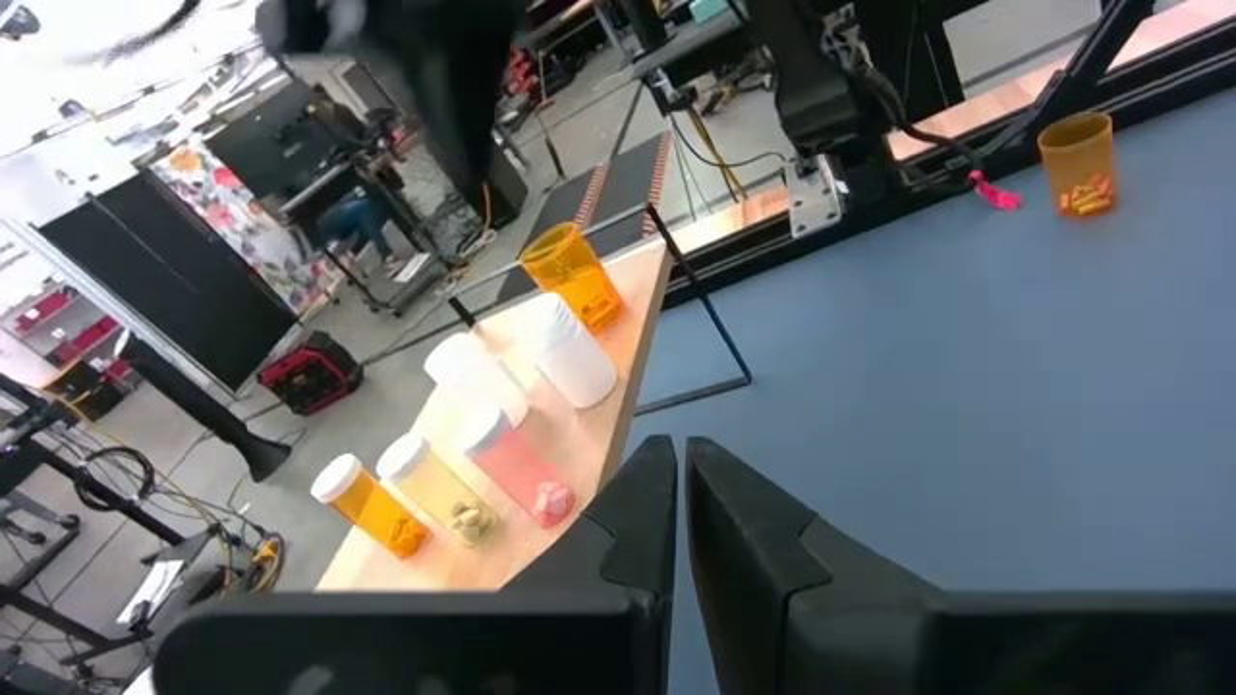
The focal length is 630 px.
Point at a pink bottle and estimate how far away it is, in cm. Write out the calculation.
Position in the image: (495, 446)
Edges: (496, 482), (532, 450)
Size in the image = sqrt((532 - 496)^2 + (482 - 450)^2) = 48 px
Physical size: about 2.2 cm
Depth = focal length * physical size / size in the image = 630 * 2.2 / 48 = 28.9 cm
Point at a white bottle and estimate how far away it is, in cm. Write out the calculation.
Position in the image: (576, 369)
Edges: (539, 371), (587, 332)
Size in the image = sqrt((587 - 539)^2 + (371 - 332)^2) = 62 px
Physical size: about 3.4 cm
Depth = focal length * physical size / size in the image = 630 * 3.4 / 62 = 34.5 cm
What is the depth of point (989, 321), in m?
0.437
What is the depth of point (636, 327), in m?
0.391
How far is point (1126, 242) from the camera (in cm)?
42.3
